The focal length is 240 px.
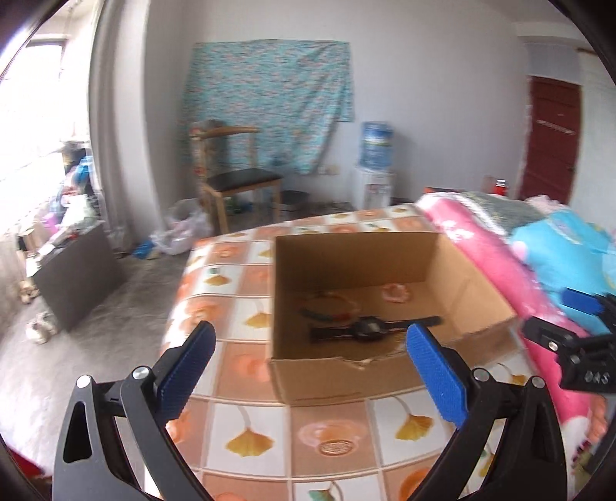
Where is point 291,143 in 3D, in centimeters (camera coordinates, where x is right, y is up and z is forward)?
(-13.3, 89.6, 166.6)

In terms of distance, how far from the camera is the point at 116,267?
3.333 ft

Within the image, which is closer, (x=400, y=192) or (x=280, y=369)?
(x=280, y=369)

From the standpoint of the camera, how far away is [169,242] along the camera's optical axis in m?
1.26

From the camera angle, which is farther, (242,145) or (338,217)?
(242,145)

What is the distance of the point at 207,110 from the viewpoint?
1.43 metres

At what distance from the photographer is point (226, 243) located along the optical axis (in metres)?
0.54

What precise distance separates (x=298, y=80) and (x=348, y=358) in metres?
1.82

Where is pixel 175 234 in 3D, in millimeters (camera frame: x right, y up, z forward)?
(-821, 156, 1296)

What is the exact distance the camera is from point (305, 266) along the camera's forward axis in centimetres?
38.0

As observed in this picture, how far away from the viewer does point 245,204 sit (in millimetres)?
1817

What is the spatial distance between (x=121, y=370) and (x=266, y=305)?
81.7 cm

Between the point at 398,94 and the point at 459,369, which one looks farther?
the point at 398,94

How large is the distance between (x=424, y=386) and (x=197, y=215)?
1.52 m

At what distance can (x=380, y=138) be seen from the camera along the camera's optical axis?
1488 mm

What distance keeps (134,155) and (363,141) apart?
159.3 cm

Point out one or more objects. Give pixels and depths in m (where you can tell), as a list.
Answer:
- red door (551, 139)
- black wristwatch (370, 328): 0.319 m
- open cardboard box (339, 376): 0.198 m
- wooden chair (235, 181): 1.208 m
- dark low cabinet (77, 278)
- water dispenser (375, 170)

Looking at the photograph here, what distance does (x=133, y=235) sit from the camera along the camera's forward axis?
4.415ft
